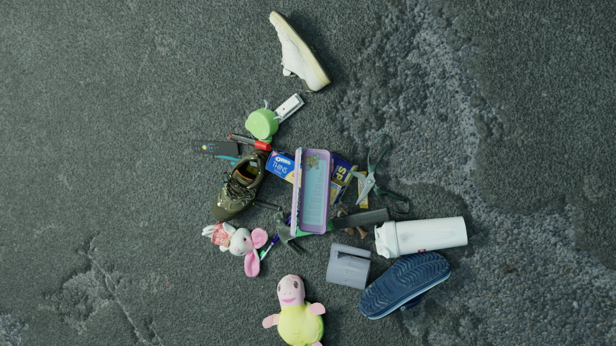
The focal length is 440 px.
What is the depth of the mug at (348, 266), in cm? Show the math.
Edge pixels: (328, 261), (369, 270)
Actual size across the line of sight ≈ 10.9 cm
Size in pixels = √((369 − 328)² + (270 − 261)²) = 42 px
Distance = focal length × actual size / size in pixels = 440 × 10.9 / 42 = 114.2 cm
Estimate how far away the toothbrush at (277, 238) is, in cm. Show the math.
Edge pixels: (290, 220), (260, 258)
Actual size across the line of sight ≈ 13.9 cm
Size in pixels = √((290 − 260)² + (258 − 220)²) = 48 px
Distance = focal length × actual size / size in pixels = 440 × 13.9 / 48 = 127.4 cm
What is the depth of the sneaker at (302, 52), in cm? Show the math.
Edge pixels: (269, 15), (330, 83)
Actual size across the line of sight ≈ 24.5 cm
Size in pixels = √((330 − 269)² + (83 − 15)²) = 91 px
Distance = focal length × actual size / size in pixels = 440 × 24.5 / 91 = 118.5 cm
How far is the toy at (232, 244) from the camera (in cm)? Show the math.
Edge pixels: (204, 227), (257, 275)
Actual size across the line of sight ≈ 20.2 cm
Size in pixels = √((257 − 204)² + (275 − 227)²) = 72 px
Distance = focal length × actual size / size in pixels = 440 × 20.2 / 72 = 123.4 cm
